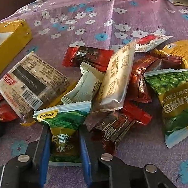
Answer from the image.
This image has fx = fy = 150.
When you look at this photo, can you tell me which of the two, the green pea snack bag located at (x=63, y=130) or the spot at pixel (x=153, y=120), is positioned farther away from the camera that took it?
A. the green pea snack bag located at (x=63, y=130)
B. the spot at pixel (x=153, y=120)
B.

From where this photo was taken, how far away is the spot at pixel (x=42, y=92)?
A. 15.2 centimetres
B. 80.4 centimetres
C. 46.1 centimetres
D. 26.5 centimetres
A.

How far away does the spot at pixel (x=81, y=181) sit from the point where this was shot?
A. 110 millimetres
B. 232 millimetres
A.

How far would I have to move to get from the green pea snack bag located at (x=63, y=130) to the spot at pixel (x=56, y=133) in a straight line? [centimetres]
0.6 centimetres

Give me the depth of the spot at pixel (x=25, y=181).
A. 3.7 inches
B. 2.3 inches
B.

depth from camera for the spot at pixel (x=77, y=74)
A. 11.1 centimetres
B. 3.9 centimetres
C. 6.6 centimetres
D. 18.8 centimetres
D.

